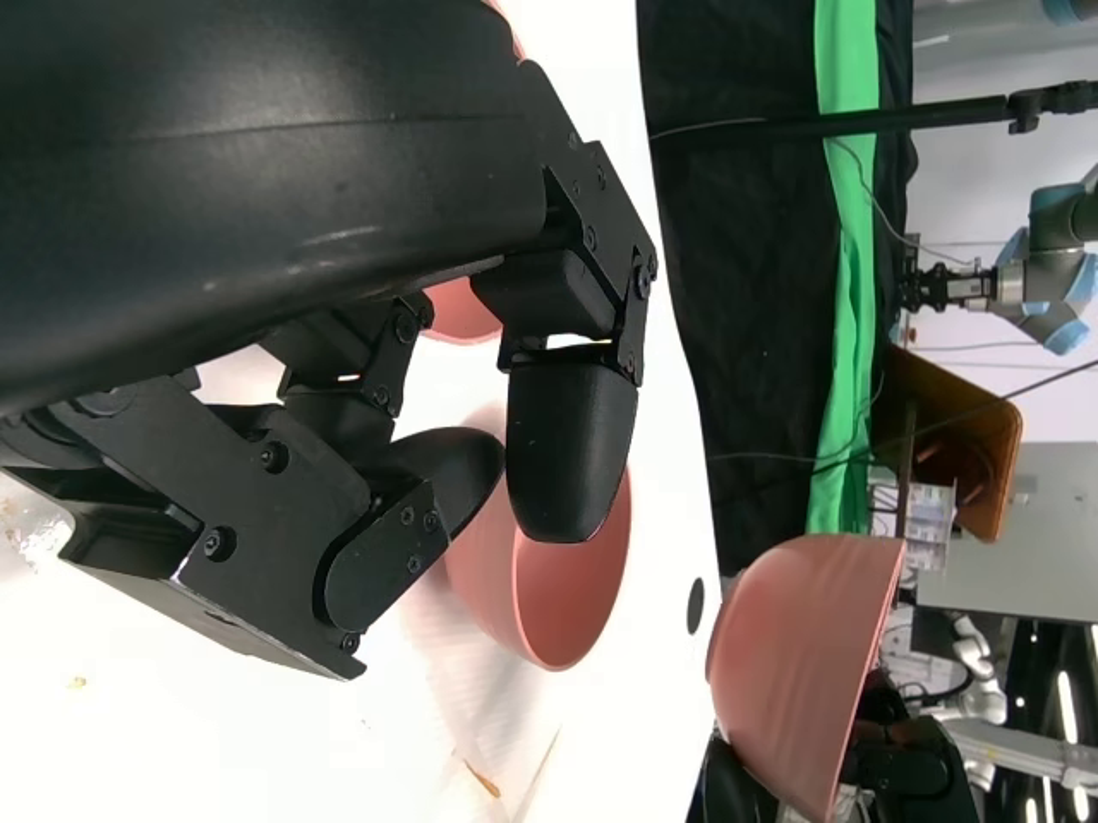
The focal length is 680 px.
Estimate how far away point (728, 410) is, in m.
1.00
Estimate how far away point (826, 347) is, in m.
0.91
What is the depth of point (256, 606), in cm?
8.3
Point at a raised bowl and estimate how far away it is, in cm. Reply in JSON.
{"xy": [807, 660], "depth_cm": 23.6}
